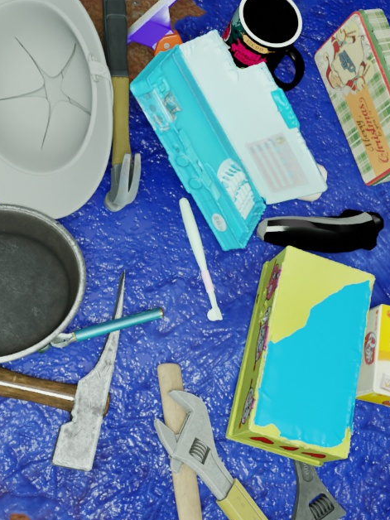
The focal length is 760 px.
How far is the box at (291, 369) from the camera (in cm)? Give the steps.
Opposite edges: (328, 258), (283, 456)
Real size ≈ 22.9 cm
Size in pixels = √((328 − 283)² + (456 − 258)²) = 203 px
Depth = focal length × real size ÷ size in pixels = 760 × 22.9 ÷ 203 = 85.7 cm
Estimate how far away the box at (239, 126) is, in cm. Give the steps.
Opposite edges: (149, 62), (250, 239)
Real size ≈ 22.5 cm
Size in pixels = √((250 − 149)² + (239 − 62)²) = 204 px
Depth = focal length × real size ÷ size in pixels = 760 × 22.5 ÷ 204 = 83.8 cm
